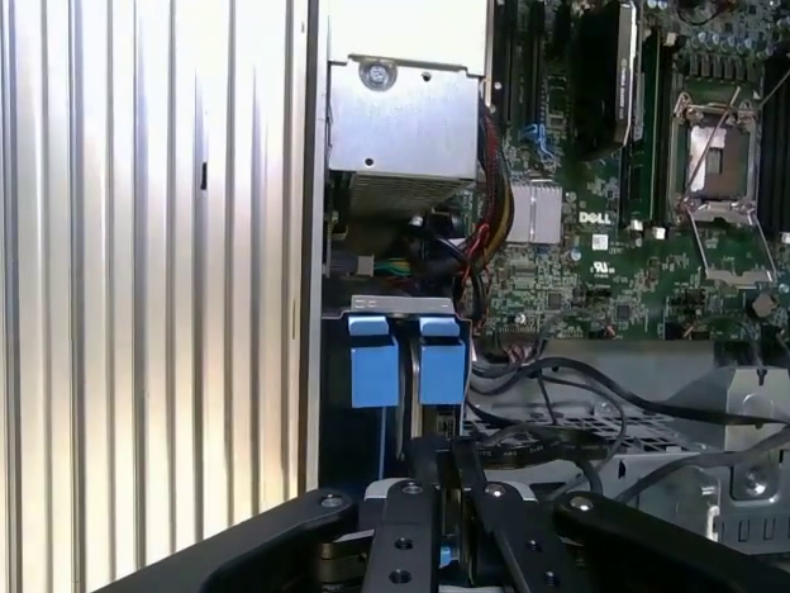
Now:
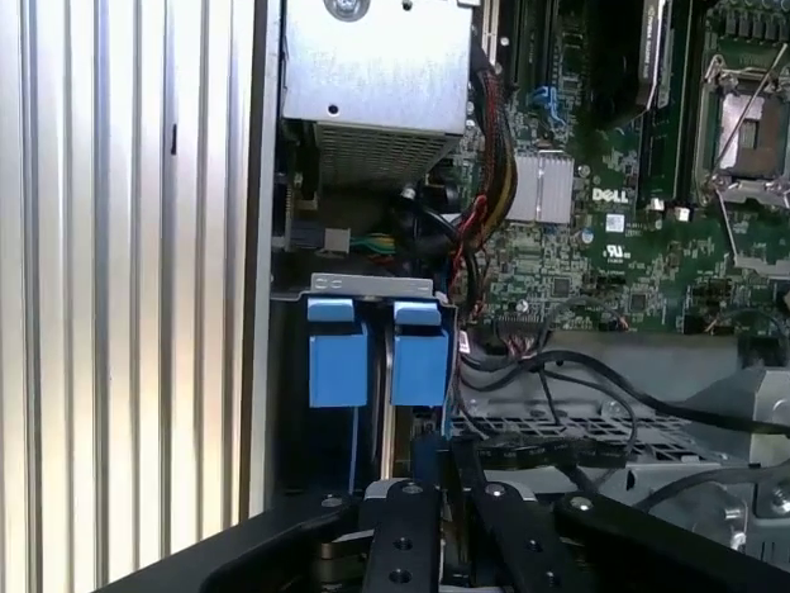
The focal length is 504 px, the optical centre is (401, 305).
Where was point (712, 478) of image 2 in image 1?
[691, 462]
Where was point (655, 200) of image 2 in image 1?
[634, 221]
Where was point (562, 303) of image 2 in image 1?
[556, 315]
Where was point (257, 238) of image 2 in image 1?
[311, 269]
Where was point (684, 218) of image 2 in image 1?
[660, 236]
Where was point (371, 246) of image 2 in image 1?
[391, 269]
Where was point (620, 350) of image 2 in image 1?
[608, 355]
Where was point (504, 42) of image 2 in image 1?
[497, 86]
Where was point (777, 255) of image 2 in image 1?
[745, 267]
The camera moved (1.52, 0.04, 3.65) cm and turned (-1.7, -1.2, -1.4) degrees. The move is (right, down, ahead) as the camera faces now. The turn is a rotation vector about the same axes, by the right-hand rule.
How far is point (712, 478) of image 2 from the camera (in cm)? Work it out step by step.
In image 1: (691, 462)
Lens distortion: small
Without the rotation = (691, 462) rotated by (1.7, 1.2, 1.4) degrees = (699, 455)
Shift in y = 455 - 478 = -23 px
Pixels from centre = 455 - 305 = 150 px
Depth = (focal length * move down - pixels from centre * move ahead) / shift = (504 * 0.04 - 150 * 3.65) / (-23) = (20.16 - 547.5) / (-23) = -527.34 / (-23) = 22.9 cm
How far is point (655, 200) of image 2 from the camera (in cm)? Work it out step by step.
In image 1: (634, 221)
Lens distortion: small
Without the rotation = (634, 221) rotated by (1.7, 1.2, 1.4) degrees = (650, 211)
Shift in y = 211 - 200 = 11 px
Pixels from centre = 211 - 305 = -94 px
Depth = (focal length * move down - pixels from centre * move ahead) / shift = (504 * 0.04 - (-94) * 3.65) / 11 = (20.16 - (-343.1)) / 11 = 363.26 / 11 = 33.0 cm
